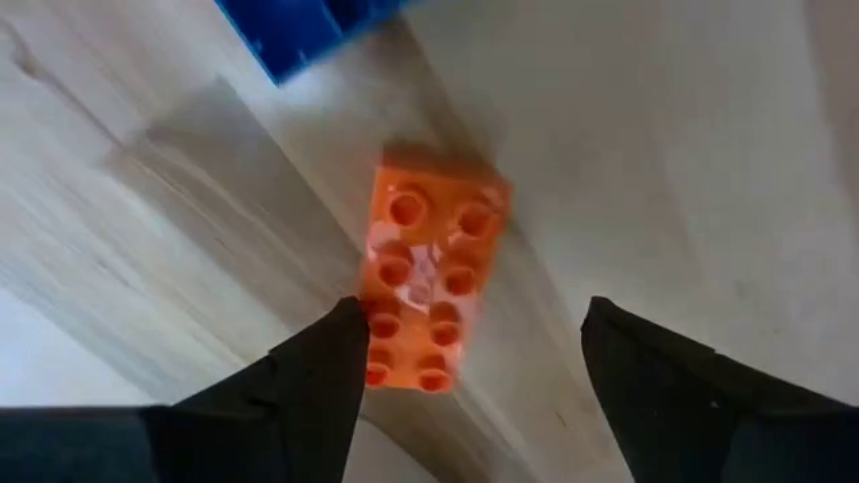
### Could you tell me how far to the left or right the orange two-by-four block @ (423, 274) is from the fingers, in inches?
Left 0.5 inches.

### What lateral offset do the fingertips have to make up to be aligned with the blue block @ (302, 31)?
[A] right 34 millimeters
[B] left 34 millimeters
B

